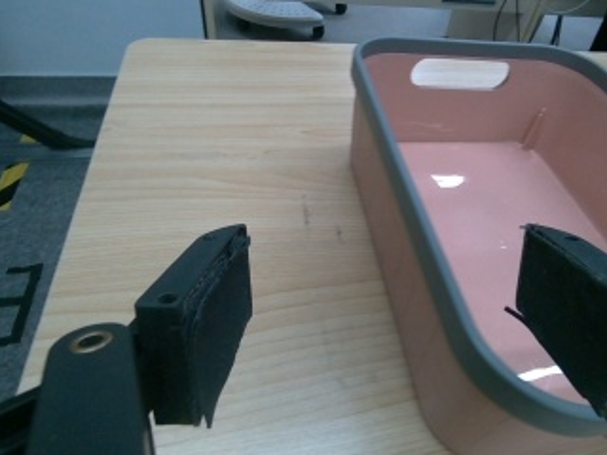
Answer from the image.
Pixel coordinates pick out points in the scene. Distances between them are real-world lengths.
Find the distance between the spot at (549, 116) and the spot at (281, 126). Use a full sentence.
The distance separating the spot at (549, 116) and the spot at (281, 126) is roughly 22.8 centimeters.

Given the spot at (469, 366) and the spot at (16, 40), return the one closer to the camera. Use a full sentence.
Between the spot at (469, 366) and the spot at (16, 40), the one that comes first in depth is the spot at (469, 366).

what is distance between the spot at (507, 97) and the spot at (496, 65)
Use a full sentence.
From the spot at (507, 97) to the spot at (496, 65) it is 19.1 centimeters.

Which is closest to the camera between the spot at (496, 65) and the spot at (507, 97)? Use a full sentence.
In this photo, of the spot at (496, 65) and the spot at (507, 97), the one closer to the camera is the spot at (507, 97).

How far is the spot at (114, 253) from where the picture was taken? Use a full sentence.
Along the camera's viewing axis, the spot at (114, 253) is 25.9 centimeters out.

